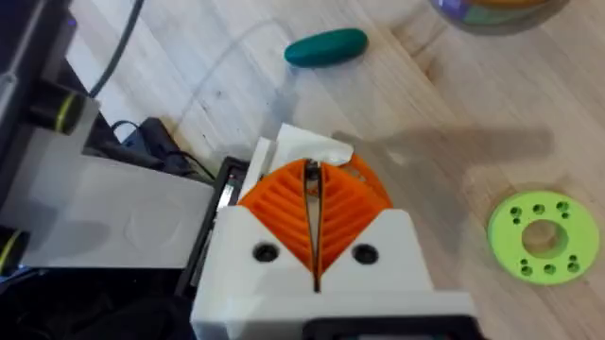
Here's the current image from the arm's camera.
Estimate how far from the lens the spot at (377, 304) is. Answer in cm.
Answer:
roughly 9.4 cm
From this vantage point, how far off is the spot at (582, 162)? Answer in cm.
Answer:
roughly 32.3 cm
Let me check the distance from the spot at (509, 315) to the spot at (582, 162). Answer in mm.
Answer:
roughly 165 mm
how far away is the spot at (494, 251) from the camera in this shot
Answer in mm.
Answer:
roughly 331 mm
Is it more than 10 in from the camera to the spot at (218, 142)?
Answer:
yes
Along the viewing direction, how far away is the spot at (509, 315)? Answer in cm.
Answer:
roughly 34.8 cm
